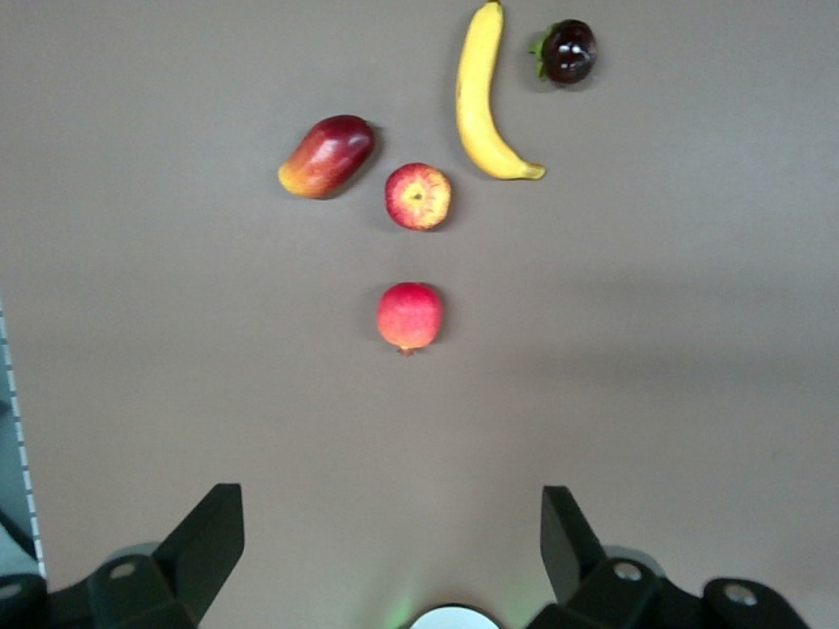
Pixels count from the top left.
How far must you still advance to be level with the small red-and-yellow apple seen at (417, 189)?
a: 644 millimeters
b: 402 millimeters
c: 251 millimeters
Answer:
b
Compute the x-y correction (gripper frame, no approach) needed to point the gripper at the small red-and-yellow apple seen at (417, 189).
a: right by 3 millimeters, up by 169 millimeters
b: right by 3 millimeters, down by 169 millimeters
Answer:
a
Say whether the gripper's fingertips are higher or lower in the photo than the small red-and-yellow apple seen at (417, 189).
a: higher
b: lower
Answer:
b
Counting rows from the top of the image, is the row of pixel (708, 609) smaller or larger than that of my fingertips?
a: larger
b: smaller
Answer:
a
